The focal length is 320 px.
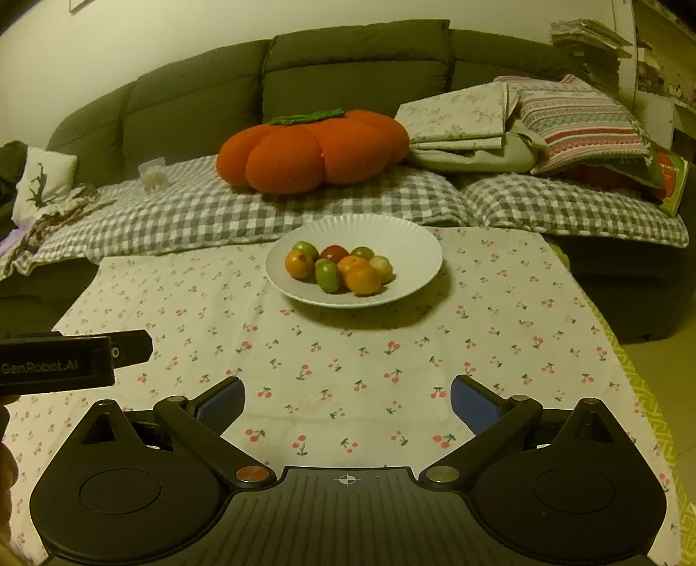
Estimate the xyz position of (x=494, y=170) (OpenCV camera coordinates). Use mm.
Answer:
(289, -262, 564)

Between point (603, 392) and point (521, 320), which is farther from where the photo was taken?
point (521, 320)

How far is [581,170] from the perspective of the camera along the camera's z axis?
52.0 cm

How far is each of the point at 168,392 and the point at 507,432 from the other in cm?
31.4

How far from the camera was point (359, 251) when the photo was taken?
0.408 m

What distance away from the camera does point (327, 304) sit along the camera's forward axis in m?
0.309

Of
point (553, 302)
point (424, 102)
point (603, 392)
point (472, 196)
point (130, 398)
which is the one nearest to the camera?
point (603, 392)

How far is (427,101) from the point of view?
698mm

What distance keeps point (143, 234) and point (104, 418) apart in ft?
1.868

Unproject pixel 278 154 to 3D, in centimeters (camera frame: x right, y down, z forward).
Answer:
(-10.9, -22.6, 45.6)

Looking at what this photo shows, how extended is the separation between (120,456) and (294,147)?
49.1 cm

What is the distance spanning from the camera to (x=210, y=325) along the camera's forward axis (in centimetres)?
35.8

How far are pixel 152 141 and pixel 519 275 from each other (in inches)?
46.74

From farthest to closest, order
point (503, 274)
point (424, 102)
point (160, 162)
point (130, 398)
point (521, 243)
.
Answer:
point (424, 102) > point (160, 162) > point (521, 243) > point (503, 274) > point (130, 398)

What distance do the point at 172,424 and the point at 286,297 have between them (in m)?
0.324

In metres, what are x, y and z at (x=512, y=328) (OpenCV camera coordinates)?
(0.174, 0.029, 0.316)

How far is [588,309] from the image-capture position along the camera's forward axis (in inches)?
12.15

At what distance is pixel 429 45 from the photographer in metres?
0.734

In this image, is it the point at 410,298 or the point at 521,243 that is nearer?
the point at 410,298

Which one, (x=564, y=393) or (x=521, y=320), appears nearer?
(x=564, y=393)

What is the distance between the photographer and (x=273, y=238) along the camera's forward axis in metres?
0.491

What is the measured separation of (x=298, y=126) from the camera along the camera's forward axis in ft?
1.611

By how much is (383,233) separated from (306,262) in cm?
13.5
